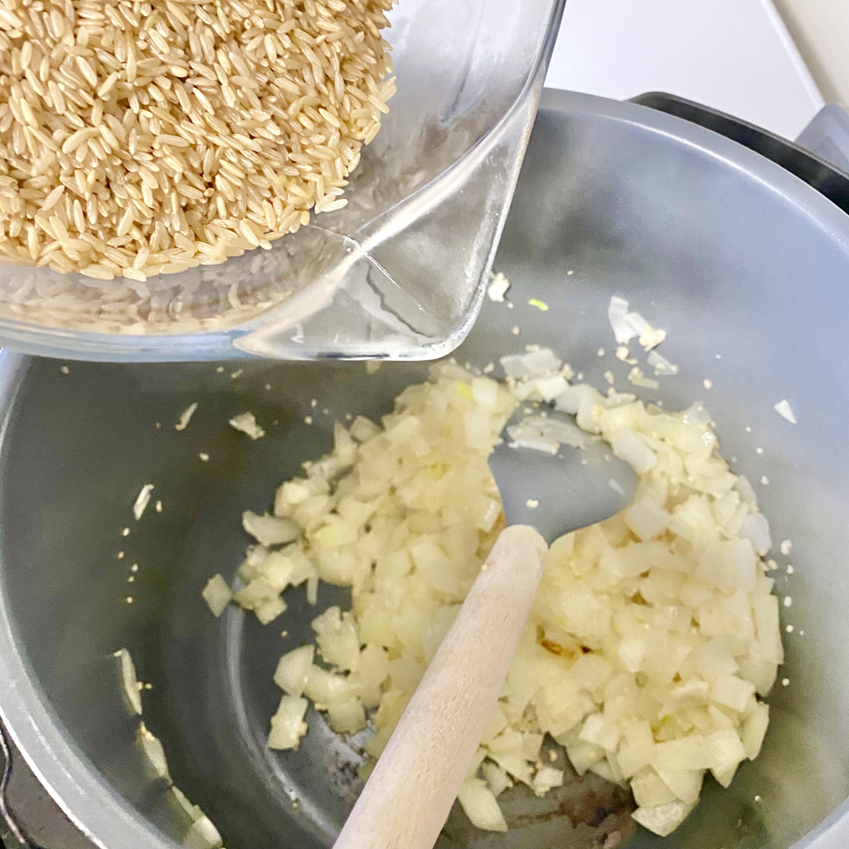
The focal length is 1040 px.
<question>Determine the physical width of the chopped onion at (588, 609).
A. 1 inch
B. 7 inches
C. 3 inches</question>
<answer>B.</answer>
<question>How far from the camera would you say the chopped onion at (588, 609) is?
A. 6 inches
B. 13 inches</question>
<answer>B.</answer>
